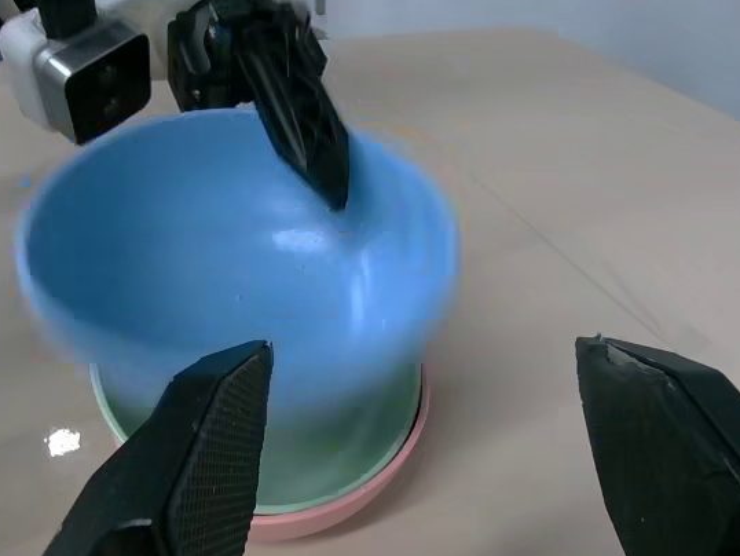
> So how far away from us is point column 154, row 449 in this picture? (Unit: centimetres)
~6.5 centimetres.
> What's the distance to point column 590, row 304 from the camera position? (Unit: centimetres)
~37.0 centimetres.
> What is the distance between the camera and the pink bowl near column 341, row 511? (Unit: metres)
~0.197 metres.
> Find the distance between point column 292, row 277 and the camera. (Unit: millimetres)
~241 millimetres.
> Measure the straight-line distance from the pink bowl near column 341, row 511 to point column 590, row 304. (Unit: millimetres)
~246 millimetres.
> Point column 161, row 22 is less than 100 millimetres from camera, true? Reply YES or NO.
NO.
